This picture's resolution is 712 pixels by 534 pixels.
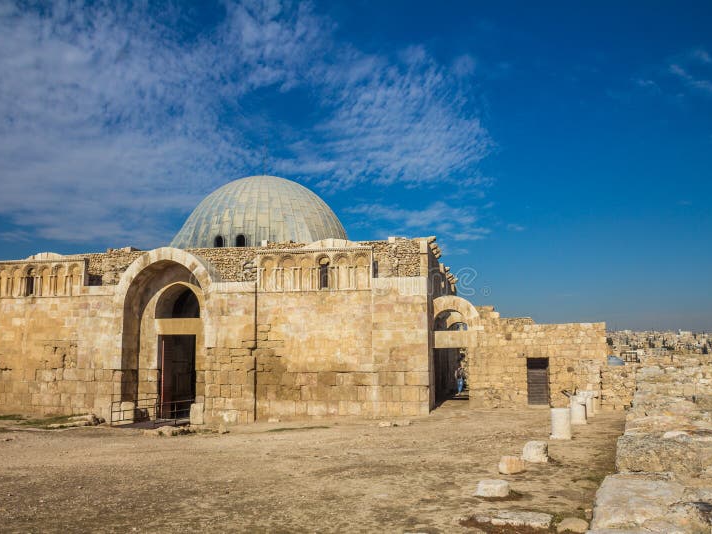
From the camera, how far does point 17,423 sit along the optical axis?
53.8 ft

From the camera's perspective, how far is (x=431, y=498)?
653 centimetres

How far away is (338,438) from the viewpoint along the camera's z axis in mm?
12166

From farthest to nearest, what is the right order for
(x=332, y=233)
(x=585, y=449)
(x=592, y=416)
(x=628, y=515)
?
(x=332, y=233) > (x=592, y=416) > (x=585, y=449) > (x=628, y=515)

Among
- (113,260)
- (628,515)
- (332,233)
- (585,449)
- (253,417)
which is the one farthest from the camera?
(332,233)

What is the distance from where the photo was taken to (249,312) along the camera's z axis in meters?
16.5

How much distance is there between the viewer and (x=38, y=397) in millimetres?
18137

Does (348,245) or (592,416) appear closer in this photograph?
(592,416)

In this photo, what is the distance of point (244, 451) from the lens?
10904mm

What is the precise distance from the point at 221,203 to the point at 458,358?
593 inches

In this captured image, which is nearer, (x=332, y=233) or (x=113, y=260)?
(x=113, y=260)

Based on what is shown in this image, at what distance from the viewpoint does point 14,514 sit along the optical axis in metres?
6.61

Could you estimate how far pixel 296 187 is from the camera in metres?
26.2

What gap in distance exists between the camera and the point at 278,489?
7.37 metres

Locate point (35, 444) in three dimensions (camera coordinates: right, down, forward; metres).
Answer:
(-7.29, 4.04, 12.76)

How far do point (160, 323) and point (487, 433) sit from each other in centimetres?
1122

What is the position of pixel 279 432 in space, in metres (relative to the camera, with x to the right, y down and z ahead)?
(-1.87, 4.03, 13.82)

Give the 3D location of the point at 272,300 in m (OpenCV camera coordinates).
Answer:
(-2.44, 0.98, 16.56)

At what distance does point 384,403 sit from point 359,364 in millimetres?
1261

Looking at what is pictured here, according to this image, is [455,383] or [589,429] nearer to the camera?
[589,429]

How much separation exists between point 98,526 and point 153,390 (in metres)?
12.6

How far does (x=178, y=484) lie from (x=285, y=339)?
8526 mm

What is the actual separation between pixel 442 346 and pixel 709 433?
10.5 metres
